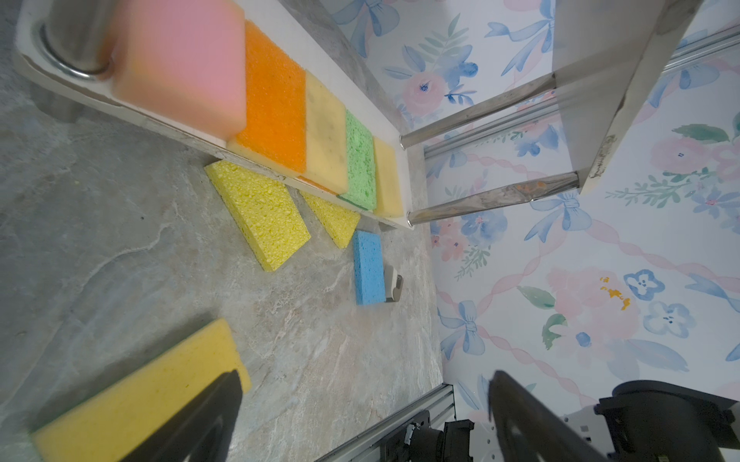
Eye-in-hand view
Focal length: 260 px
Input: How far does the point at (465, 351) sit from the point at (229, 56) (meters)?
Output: About 0.817 meters.
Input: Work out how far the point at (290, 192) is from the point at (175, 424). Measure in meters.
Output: About 0.306 meters.
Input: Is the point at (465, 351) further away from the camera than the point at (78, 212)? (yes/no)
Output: Yes.
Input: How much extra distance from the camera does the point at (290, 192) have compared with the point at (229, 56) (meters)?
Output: About 0.157 meters.
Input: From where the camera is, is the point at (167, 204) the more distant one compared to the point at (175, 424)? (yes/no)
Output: Yes.
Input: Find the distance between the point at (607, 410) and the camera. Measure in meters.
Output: About 0.282 meters.
